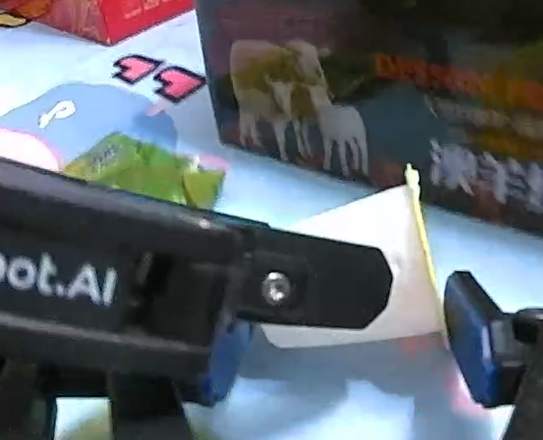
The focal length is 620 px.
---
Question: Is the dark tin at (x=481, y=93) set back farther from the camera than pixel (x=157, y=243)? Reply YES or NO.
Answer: YES

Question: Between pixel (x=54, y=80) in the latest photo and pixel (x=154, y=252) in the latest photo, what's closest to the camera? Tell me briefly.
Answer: Should be pixel (x=154, y=252) in the latest photo.

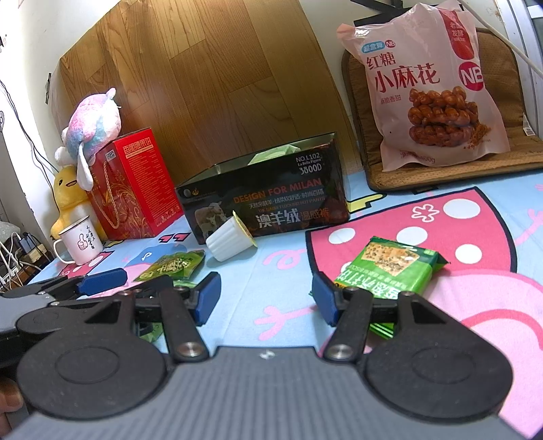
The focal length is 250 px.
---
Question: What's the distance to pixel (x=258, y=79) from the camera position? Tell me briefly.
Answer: The camera is 38.0 centimeters from pixel (x=258, y=79).

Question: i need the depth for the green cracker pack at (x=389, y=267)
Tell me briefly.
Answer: 14.5 centimeters.

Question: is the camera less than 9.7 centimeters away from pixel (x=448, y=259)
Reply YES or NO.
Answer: NO

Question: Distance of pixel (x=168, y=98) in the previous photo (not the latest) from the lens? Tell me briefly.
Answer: That's 30.2 centimeters.

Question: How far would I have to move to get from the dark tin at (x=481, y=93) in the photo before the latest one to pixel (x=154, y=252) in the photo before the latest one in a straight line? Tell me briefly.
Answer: I get 12.7 centimeters.

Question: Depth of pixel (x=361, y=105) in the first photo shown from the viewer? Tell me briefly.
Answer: Depth: 20.3 centimeters.

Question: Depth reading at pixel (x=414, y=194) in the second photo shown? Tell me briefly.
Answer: Its depth is about 25.4 centimeters.

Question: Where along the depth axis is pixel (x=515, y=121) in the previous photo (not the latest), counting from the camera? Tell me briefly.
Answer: I'd estimate 17.0 centimeters.

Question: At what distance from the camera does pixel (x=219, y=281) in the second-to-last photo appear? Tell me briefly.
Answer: 8.3 centimeters, roughly.

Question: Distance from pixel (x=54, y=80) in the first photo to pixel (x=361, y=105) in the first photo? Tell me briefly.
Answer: Just about 21.5 centimeters.

